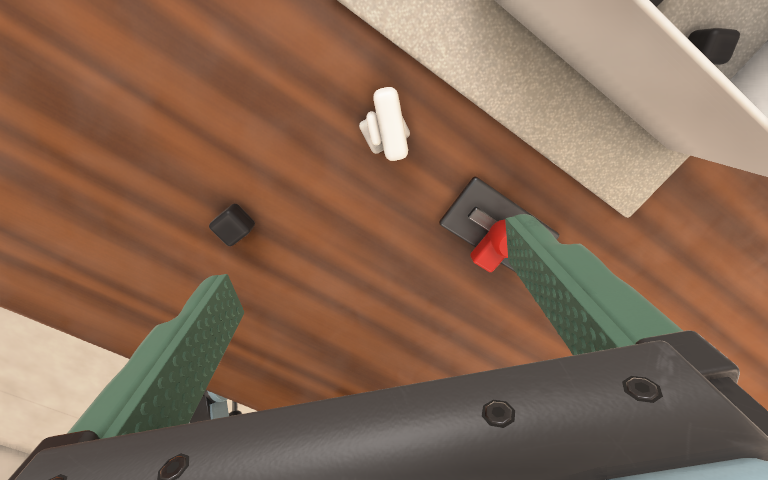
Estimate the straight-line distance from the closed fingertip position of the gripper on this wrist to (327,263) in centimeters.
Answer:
20.5

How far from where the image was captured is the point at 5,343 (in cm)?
127.3

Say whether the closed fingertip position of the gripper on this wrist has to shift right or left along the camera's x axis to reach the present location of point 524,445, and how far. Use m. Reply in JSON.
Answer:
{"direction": "right", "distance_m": 0.025}

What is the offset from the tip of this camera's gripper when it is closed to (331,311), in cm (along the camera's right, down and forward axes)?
(-4.6, 6.0, 22.2)

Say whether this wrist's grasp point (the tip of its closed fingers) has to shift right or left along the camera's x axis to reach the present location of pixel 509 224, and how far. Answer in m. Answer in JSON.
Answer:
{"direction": "right", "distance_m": 0.053}

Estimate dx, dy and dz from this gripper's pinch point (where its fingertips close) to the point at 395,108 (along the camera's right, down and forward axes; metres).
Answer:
(0.014, -0.105, 0.116)

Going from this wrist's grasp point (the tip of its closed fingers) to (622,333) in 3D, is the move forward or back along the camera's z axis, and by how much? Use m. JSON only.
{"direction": "back", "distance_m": 0.071}

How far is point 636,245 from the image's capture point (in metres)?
0.35

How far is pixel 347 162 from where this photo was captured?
1.026 ft

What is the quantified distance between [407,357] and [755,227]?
35.2 centimetres

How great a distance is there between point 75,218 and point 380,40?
0.30m

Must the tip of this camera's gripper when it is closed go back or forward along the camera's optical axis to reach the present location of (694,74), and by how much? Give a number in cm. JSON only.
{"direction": "forward", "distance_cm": 2.8}

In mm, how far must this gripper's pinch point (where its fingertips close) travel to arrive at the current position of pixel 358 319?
238

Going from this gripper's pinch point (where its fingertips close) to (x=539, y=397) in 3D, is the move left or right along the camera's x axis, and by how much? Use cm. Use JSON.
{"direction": "right", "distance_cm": 2.9}

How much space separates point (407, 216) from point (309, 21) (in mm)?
167

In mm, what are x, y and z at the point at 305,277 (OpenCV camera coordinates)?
(-74, 36, 357)

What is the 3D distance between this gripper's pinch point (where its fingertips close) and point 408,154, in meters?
0.18

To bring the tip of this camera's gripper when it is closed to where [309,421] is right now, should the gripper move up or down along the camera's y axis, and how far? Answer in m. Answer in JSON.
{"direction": "down", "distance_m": 0.018}

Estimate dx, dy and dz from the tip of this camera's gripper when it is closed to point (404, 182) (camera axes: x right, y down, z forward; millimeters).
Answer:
(24, -60, 169)

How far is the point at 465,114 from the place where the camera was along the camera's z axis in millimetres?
300
